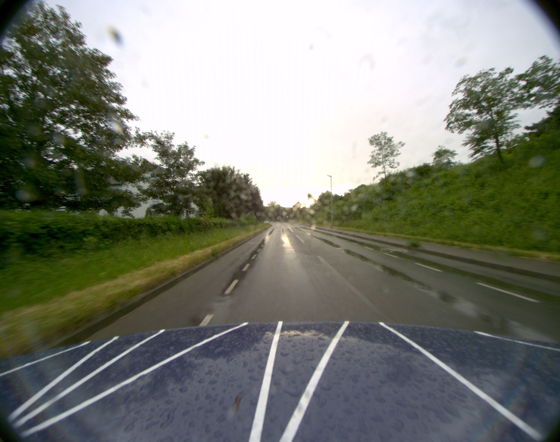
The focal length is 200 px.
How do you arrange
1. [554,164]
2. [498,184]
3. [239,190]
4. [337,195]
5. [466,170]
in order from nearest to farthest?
1. [554,164]
2. [498,184]
3. [466,170]
4. [239,190]
5. [337,195]

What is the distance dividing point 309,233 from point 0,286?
20.0 m

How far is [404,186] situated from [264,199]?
147 ft

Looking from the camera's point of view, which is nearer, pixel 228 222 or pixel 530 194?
pixel 530 194

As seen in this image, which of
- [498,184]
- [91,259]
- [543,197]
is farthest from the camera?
[498,184]

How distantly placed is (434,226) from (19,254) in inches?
709

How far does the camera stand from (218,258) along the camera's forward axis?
836 centimetres

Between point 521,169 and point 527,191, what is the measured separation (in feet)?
13.4

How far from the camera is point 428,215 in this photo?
1388 cm

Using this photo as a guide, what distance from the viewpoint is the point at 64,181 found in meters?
9.02

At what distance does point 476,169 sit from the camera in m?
16.4

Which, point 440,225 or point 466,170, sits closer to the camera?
point 440,225

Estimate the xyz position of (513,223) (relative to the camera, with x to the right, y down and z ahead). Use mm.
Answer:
(9707, 18, 8229)

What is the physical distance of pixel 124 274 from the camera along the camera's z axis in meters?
5.00

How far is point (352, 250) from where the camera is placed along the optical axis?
10055 mm

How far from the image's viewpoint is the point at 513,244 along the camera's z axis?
24.2ft

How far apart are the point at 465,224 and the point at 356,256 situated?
6.80 m

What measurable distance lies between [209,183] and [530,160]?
31.2 meters

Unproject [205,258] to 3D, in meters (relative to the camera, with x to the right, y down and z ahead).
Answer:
(-2.87, 1.33, 7.45)

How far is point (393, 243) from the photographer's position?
11.0 metres

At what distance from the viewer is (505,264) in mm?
5903

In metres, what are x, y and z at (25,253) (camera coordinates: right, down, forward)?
(-7.40, 0.86, 5.69)

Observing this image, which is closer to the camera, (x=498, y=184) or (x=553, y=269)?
(x=553, y=269)
